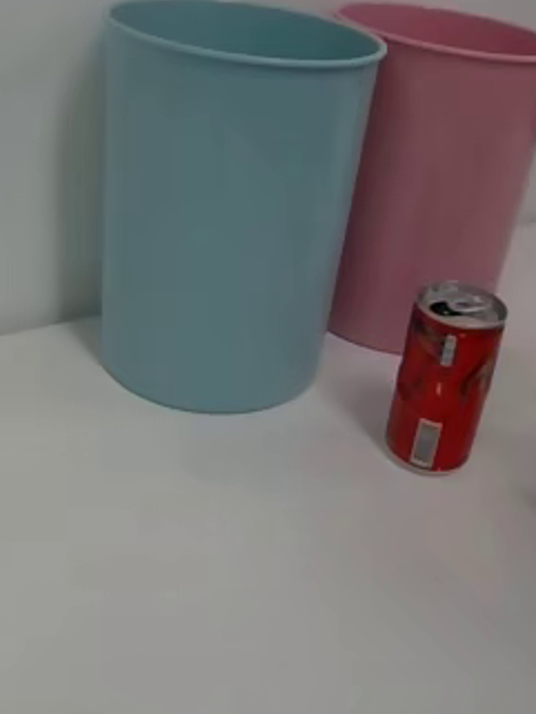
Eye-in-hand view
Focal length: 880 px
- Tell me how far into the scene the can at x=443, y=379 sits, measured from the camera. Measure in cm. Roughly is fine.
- 47 centimetres
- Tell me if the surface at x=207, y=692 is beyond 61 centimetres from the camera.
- Nope
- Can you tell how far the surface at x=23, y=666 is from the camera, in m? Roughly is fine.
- 0.36 metres
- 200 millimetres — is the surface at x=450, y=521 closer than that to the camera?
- Nope
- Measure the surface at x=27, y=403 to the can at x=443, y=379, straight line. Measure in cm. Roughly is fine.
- 24 centimetres
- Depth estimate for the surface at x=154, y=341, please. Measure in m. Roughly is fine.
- 0.52 metres
